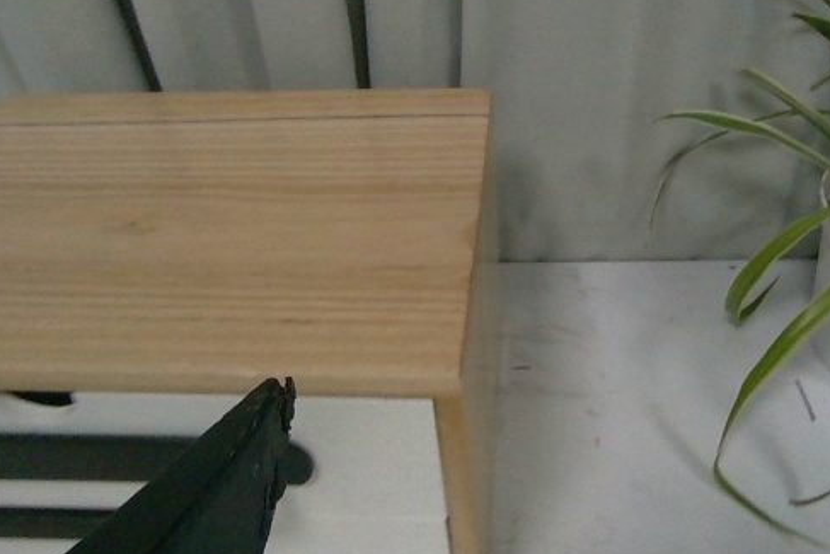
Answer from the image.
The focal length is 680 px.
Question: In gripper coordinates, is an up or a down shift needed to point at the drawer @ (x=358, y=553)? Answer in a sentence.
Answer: For pointing at the drawer @ (x=358, y=553), the required vertical shift in the tool frame is down.

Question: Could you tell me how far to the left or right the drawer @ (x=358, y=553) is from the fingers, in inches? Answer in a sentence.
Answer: The off-center distance of the drawer @ (x=358, y=553) from the gripper centerline is 2.6 inches to the left.

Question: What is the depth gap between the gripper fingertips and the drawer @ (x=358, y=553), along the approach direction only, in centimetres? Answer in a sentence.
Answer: The along-axis distance from the fingertips to the drawer @ (x=358, y=553) works out to 12.1 centimetres.

